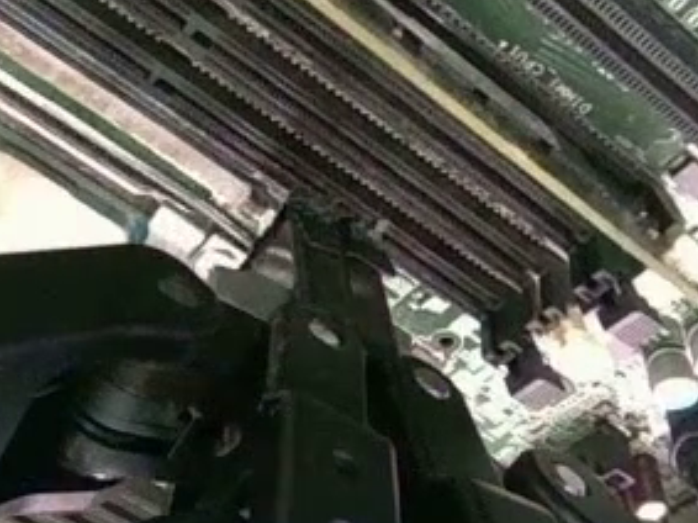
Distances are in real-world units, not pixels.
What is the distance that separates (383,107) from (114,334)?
68 mm

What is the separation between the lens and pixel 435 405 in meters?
0.12

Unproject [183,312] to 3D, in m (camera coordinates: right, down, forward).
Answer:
(-0.019, 0.006, 0.109)

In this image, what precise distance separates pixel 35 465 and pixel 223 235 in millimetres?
71

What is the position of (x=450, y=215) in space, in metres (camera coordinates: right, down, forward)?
(0.016, -0.007, 0.164)

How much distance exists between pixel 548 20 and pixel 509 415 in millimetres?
82

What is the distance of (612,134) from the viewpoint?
15.6 cm

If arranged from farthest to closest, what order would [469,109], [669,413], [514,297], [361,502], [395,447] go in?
[669,413]
[514,297]
[469,109]
[395,447]
[361,502]

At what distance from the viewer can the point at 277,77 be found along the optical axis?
0.492ft

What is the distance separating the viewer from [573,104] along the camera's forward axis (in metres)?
0.15

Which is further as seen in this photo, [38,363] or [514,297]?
[514,297]

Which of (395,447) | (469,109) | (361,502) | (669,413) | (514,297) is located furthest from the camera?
(669,413)

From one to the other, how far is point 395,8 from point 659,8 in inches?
1.44

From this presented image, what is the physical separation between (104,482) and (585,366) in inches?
3.39

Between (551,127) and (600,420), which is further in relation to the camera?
(600,420)

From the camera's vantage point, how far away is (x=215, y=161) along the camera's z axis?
0.528 ft

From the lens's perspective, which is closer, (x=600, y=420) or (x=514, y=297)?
(x=514, y=297)

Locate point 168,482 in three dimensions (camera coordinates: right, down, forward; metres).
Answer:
(-0.021, 0.026, 0.111)

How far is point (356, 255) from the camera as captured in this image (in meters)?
0.15

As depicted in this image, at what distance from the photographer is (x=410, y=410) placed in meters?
0.12

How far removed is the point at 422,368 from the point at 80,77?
71mm

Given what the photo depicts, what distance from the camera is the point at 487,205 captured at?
0.539ft

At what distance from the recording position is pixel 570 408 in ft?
0.63
